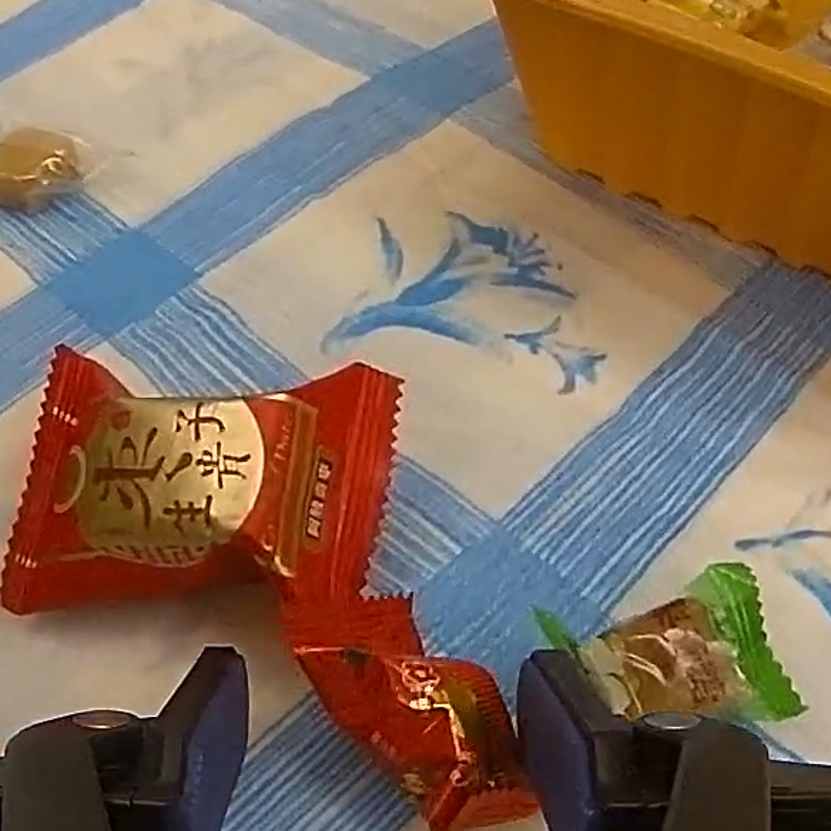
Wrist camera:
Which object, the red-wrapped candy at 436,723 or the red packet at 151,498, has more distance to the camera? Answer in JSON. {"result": "red packet"}
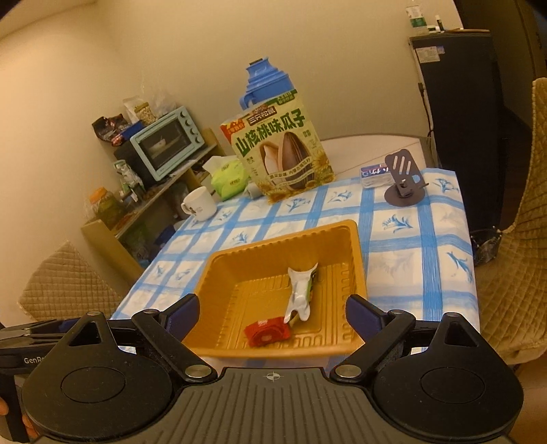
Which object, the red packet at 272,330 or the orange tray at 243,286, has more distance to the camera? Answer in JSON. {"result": "orange tray"}
